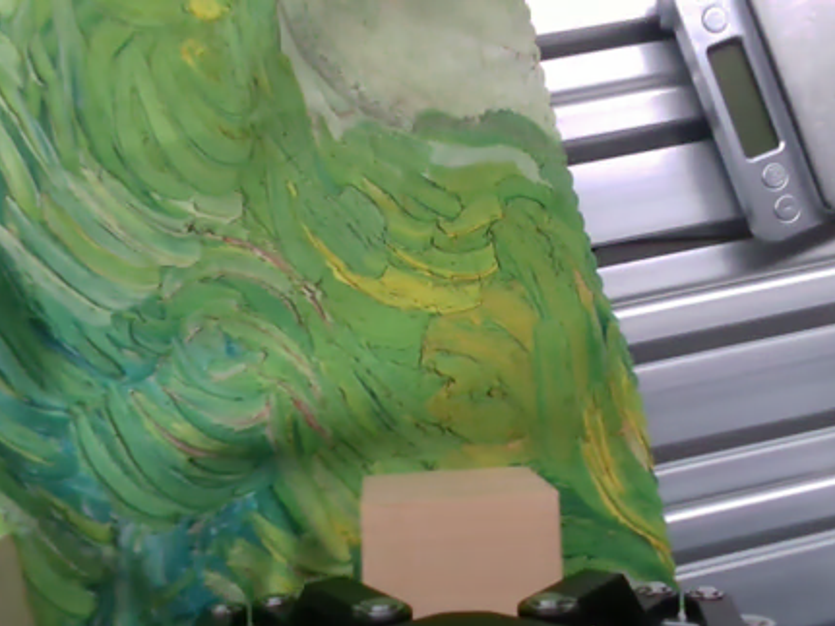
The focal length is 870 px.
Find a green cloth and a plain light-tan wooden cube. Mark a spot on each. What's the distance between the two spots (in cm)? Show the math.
Green cloth: at (231, 297), depth ~ 30.7 cm
Plain light-tan wooden cube: at (460, 524), depth ~ 26.3 cm
Gap in the image plane ~ 10.7 cm
Depth gap = 30.7 - 26.3 = 4.4 cm
Straight-line distance = sqrt(gap in the image plane**2 + depth gap**2) = sqrt(10.7**2 + 4.4**2) = 11.6 cm
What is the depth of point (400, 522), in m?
0.261
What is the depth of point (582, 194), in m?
0.325
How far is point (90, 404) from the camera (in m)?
0.290
